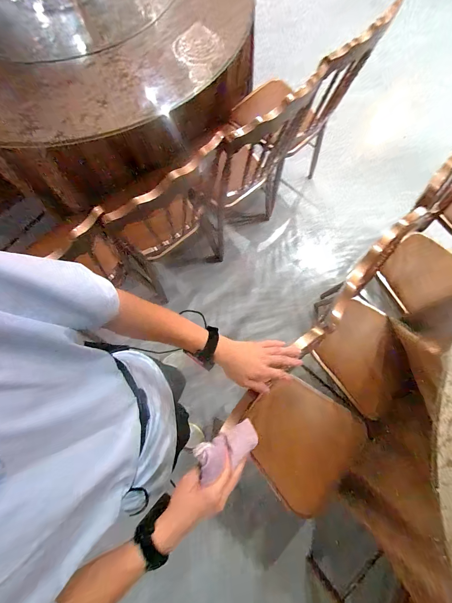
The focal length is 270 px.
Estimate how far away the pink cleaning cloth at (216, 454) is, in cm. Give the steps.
Endpoints: (199, 468), (257, 435)
True span: about 11.6 cm
Span in pixels = sqrt((257 - 199)^2 + (468 - 435)^2) = 67 px
Depth = focal length * true span / span in pixels = 270 * 11.6 / 67 = 46.7 cm
